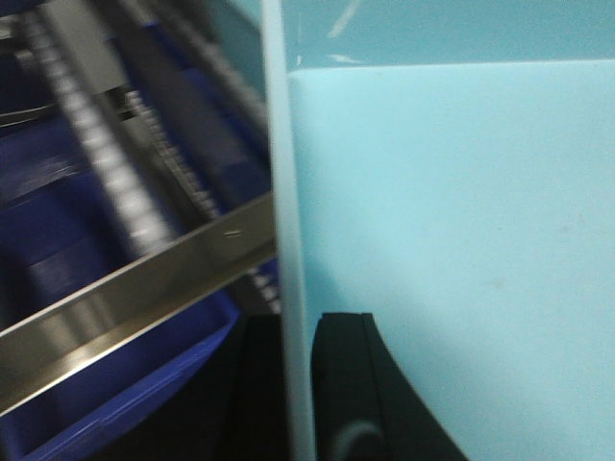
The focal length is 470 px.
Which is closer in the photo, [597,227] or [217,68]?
[597,227]

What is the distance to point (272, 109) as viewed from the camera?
5.46 inches

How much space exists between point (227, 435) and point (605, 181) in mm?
181

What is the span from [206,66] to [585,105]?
463 millimetres

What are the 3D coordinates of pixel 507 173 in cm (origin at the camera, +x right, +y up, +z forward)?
(7.8, 1.3, 17.3)

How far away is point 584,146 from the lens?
0.191 metres

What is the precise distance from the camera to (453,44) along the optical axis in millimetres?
199

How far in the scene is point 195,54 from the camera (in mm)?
601

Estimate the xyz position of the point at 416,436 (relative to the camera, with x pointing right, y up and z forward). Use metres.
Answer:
(0.018, -0.033, 0.069)

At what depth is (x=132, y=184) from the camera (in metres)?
0.455

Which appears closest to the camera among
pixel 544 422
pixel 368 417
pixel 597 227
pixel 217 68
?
pixel 368 417

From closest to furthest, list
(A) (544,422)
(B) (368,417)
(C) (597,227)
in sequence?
(B) (368,417), (A) (544,422), (C) (597,227)

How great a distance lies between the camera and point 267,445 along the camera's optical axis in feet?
0.242

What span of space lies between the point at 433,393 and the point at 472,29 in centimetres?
14.6

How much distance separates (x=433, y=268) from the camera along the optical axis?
6.11 inches

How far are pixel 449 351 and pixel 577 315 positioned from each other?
44 millimetres

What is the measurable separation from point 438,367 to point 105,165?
0.407 m

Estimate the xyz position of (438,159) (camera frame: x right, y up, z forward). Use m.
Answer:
(0.053, 0.018, 0.171)

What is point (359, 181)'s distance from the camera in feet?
0.548

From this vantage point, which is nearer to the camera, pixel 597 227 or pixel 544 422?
pixel 544 422

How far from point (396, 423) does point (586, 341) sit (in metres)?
0.109

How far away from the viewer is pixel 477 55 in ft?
0.662

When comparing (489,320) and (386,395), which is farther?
(489,320)
